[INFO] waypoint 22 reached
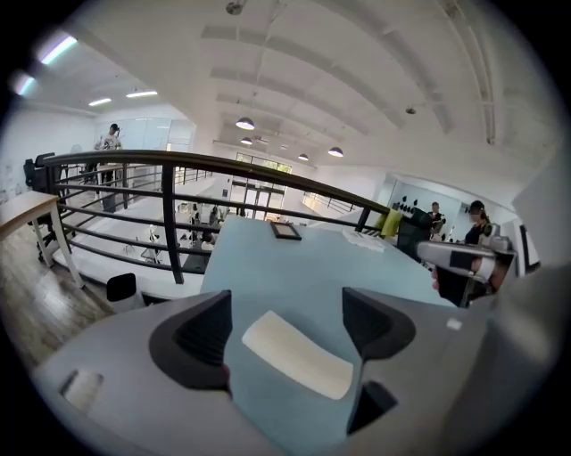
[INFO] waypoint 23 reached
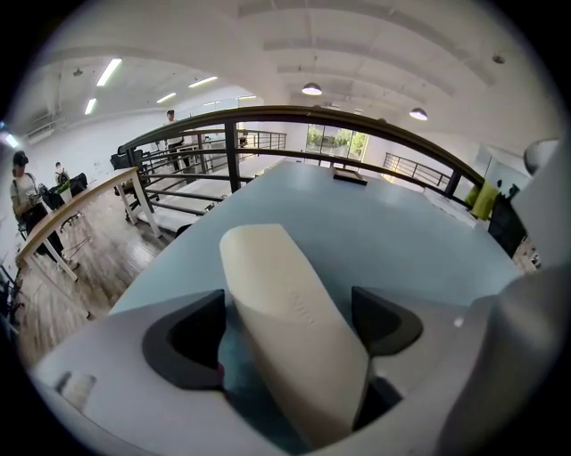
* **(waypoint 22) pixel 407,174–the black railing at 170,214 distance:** 482 cm
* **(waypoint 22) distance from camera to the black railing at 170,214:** 62 cm
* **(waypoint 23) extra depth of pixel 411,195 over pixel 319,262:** 26 cm
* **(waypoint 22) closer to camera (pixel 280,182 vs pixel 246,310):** pixel 246,310
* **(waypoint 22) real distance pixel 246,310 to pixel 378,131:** 574 cm
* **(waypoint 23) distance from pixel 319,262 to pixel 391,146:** 722 cm
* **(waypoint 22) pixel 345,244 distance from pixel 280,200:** 677 cm
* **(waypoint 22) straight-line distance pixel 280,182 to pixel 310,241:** 37 cm
